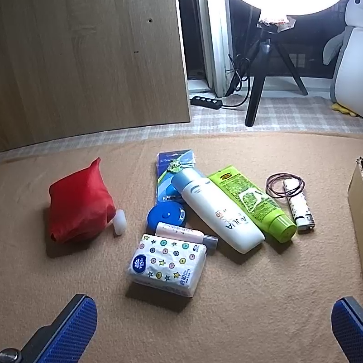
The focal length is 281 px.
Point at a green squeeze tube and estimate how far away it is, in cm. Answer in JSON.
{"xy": [256, 201], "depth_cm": 35.3}
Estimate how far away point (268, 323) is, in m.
0.266
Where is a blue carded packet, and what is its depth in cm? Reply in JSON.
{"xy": [164, 183], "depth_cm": 40.1}
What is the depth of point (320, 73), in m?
0.564
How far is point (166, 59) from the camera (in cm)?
44.1
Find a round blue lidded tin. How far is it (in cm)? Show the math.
Location: (163, 215)
Edge pixels: (147, 219), (185, 211)
Size in the image = √((185 − 147)² + (219 − 211)²) = 39 px
True size ≈ 5.0 cm
Distance from the camera = focal length × true size / size in the image = 281 × 5.0 / 39 = 36.0 cm
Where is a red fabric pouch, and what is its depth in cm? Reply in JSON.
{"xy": [80, 203], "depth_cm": 34.0}
